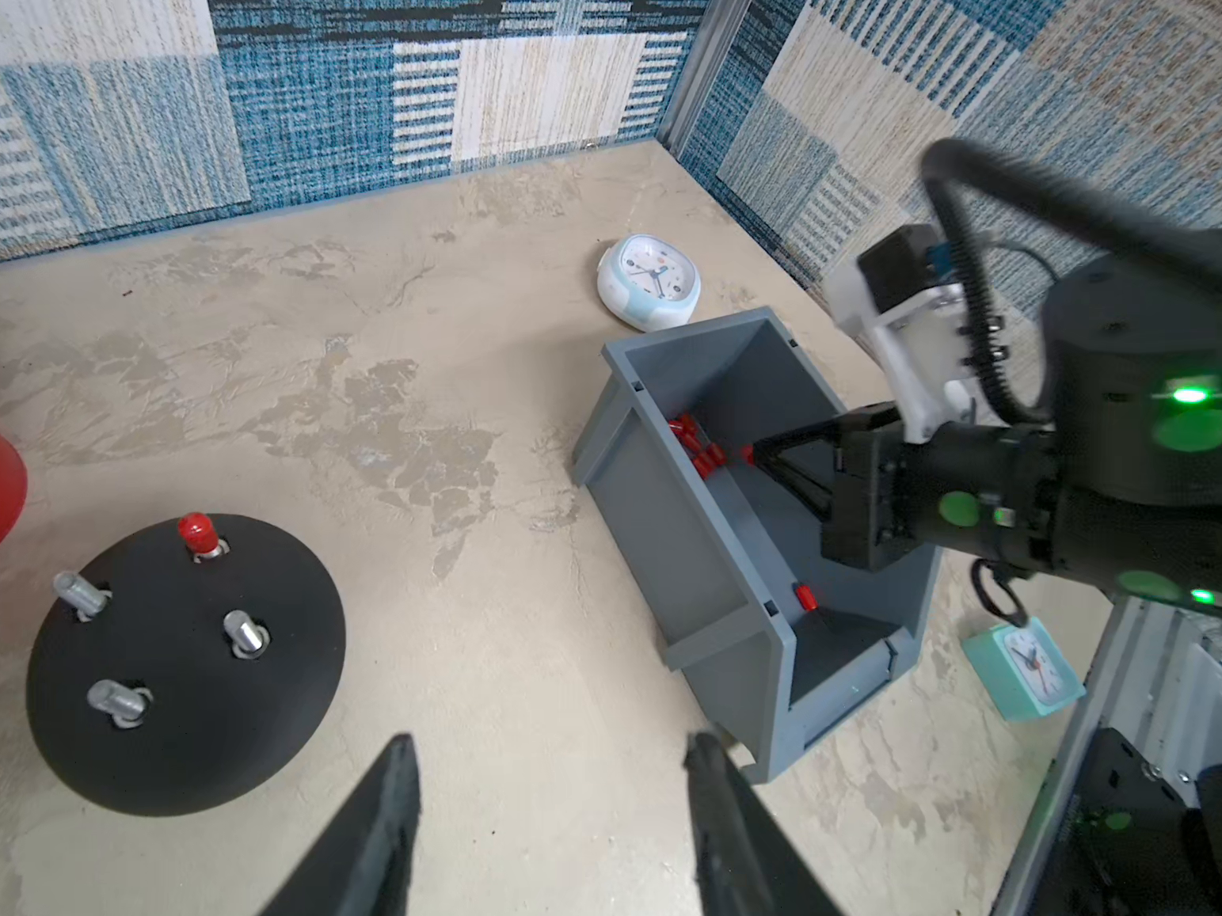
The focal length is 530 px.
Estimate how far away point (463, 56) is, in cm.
50.9
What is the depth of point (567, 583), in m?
0.370
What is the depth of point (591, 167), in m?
0.644
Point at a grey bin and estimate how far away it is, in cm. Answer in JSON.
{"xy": [717, 539], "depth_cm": 28.2}
